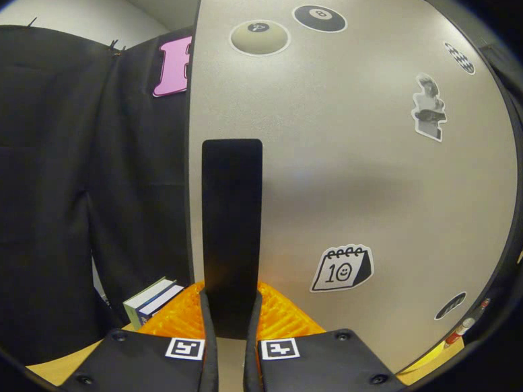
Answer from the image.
Operator: depth of the black vertical handle at (x=231, y=212)
Robot: Maybe 11.4 centimetres.
Operator: Find the distance between the shoe cabinet door at (x=351, y=164) and the camera.
Robot: Looks like 13.8 centimetres.
Operator: How wide must the gripper open to fit around the black vertical handle at (x=231, y=212)?
Robot: 3.1 centimetres or so.
Operator: How far are the shoe cabinet door at (x=351, y=164) and the black vertical handle at (x=231, y=212) from each other?
Robot: Approximately 9.3 centimetres.
